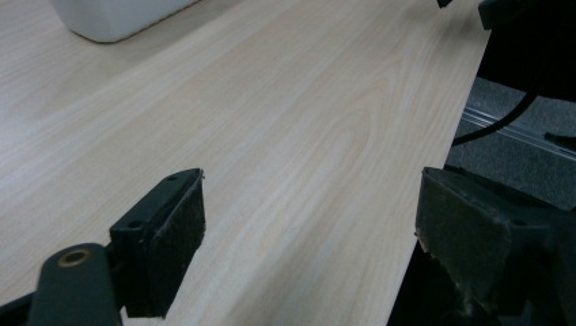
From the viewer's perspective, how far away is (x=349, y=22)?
301mm

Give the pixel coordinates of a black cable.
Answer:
(501,122)

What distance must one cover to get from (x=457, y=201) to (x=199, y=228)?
76 mm

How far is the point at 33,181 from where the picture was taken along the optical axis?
0.165 meters

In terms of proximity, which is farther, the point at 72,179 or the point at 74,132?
the point at 74,132

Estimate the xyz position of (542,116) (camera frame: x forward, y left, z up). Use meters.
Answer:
(1.115, -0.971, 0.180)

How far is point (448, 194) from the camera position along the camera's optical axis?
81 mm

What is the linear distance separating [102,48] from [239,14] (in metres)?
0.131

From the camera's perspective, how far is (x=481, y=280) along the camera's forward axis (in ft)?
0.226

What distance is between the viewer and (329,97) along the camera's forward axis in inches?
8.86

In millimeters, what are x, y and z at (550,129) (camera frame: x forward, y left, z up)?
(1066, -957, 122)

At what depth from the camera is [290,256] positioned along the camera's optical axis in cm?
14.7

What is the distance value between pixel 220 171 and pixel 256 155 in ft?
0.080

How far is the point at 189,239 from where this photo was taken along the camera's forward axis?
0.087 meters

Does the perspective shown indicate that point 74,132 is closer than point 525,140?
Yes

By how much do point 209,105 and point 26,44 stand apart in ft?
0.578

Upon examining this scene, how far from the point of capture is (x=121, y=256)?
0.212 ft
